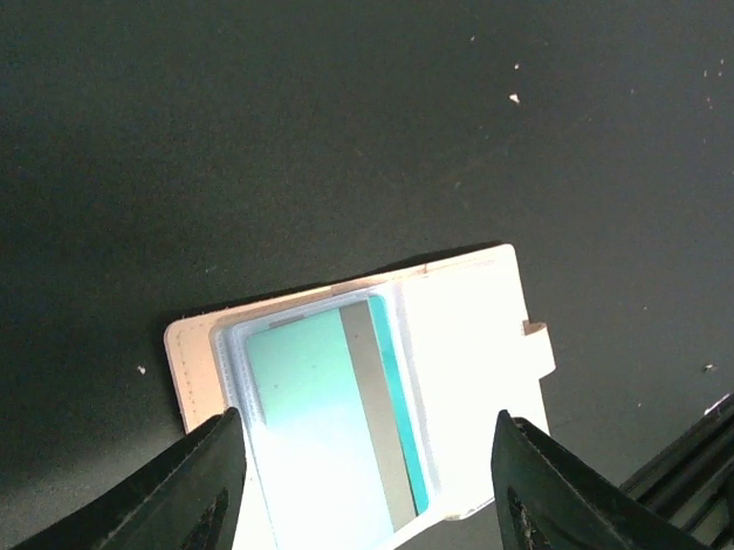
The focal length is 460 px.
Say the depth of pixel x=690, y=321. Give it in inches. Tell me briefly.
Estimated at 12.6 inches.
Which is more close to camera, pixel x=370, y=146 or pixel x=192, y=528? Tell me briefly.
Closer: pixel x=192, y=528
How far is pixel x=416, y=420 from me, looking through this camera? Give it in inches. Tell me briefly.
Approximately 7.0 inches.
